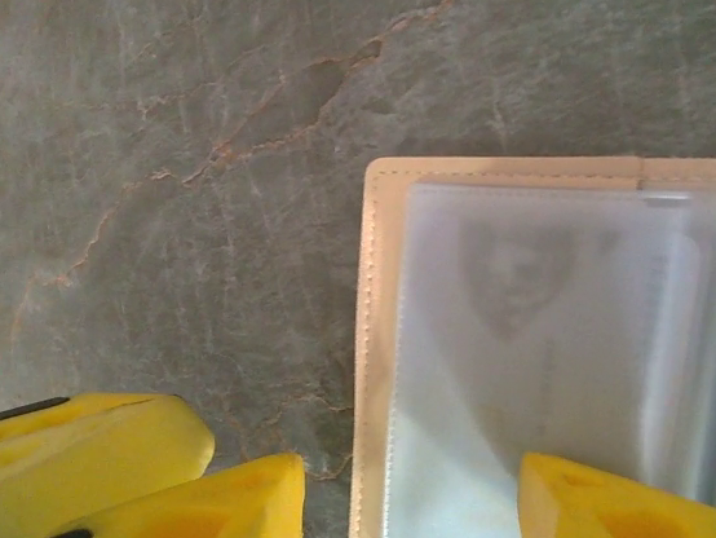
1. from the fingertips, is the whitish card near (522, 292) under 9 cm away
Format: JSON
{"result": true}
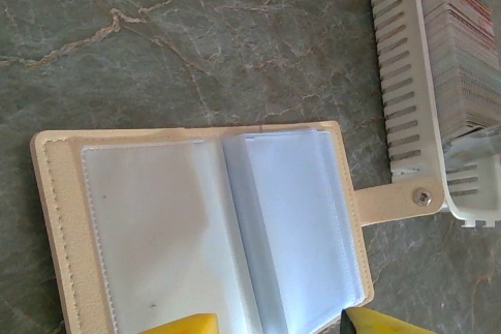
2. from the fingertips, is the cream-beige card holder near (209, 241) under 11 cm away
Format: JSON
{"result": true}
